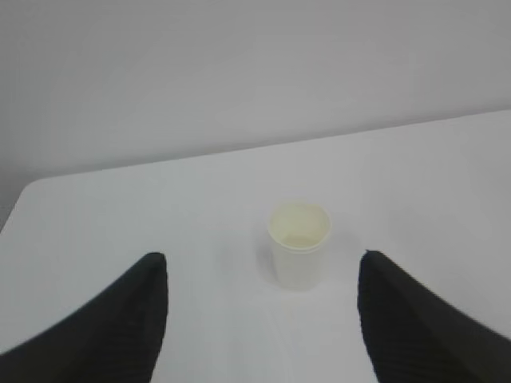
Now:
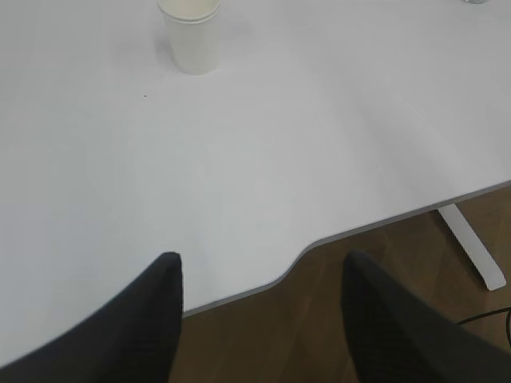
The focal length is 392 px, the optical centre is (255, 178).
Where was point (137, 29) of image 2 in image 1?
[240, 235]
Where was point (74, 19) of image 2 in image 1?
[182, 221]
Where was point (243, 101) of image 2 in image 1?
[353, 337]
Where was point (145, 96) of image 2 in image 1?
[242, 318]
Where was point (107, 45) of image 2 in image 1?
[209, 252]
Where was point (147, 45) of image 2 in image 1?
[248, 253]
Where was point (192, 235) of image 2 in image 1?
out of view
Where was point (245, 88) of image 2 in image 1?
[354, 317]
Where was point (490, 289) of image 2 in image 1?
out of view
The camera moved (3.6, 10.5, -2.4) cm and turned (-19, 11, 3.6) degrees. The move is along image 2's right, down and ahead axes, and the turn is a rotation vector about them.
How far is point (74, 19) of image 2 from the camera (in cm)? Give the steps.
Match in image 1: (182, 221)
Lens distortion: small
Corrected for the turn = (182, 221) rotated by (19, -11, -3.6) degrees = (96, 95)
Shift in y = 95 - 19 = 76 px
Pixels from centre = 95 - 178 = -83 px
Depth = (focal length * move down - pixels from centre * move ahead) / shift = (392 * 10.5 - (-83) * (-2.4)) / 76 = (4116 - 199.2) / 76 = 3916.8 / 76 = 51.5 cm
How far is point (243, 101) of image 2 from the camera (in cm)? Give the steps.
Match in image 1: (353, 337)
Lens distortion: small
Corrected for the turn = (353, 337) rotated by (19, -11, -3.6) degrees = (276, 193)
Shift in y = 193 - 101 = 92 px
Pixels from centre = 193 - 178 = 15 px
Depth = (focal length * move down - pixels from centre * move ahead) / shift = (392 * 10.5 - 15 * (-2.4)) / 92 = (4116 - (-36)) / 92 = 4152 / 92 = 45.1 cm
